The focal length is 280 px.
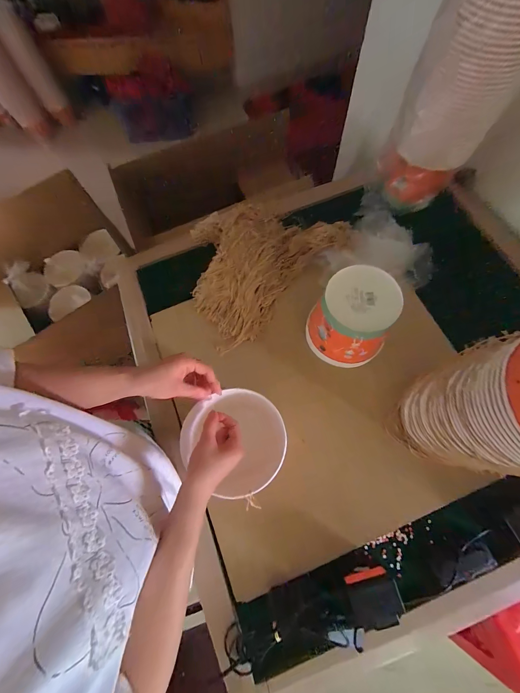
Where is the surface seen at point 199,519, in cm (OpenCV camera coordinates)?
(-7.7, 22.2, 35.3)

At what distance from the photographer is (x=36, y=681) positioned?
17.7cm

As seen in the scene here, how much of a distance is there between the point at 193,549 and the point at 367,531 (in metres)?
0.326

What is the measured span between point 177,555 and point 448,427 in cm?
40.9

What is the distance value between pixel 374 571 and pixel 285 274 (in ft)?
1.925

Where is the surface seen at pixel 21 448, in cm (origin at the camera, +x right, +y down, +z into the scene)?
(-20.9, 9.0, 24.2)

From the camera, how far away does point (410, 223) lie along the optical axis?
732mm

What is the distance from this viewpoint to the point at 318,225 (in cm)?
66.1

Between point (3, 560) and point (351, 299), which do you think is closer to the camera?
point (3, 560)

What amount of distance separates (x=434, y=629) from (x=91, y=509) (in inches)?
21.79

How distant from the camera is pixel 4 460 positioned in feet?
0.746

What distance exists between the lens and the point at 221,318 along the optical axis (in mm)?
624

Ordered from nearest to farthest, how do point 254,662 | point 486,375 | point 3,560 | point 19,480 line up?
point 3,560, point 19,480, point 486,375, point 254,662

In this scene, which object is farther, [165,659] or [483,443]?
[483,443]

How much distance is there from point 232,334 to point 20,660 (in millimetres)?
508

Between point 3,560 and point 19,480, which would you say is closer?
point 3,560

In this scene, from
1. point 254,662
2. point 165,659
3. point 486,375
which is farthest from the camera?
point 254,662

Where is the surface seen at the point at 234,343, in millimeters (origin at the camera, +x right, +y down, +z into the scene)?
(-57, -7, 618)

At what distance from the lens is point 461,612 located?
45.4 cm

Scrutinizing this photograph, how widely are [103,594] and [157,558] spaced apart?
0.330ft

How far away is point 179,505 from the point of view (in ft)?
1.176

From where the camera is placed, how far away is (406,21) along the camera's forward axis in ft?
2.190

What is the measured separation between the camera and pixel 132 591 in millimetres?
266
